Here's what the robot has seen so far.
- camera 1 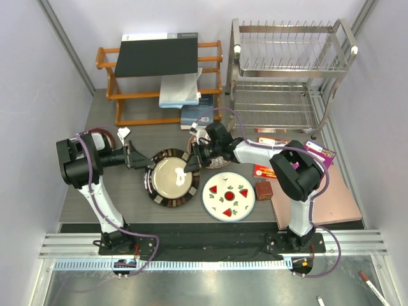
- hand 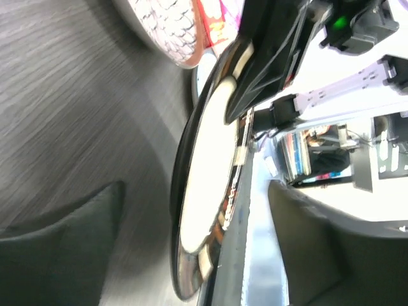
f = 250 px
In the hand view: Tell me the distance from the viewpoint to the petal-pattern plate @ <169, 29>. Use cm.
33.6 cm
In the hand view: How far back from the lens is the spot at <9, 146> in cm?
14.2 cm
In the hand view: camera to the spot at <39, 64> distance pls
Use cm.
16.7 cm
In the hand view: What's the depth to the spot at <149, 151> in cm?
26.3 cm
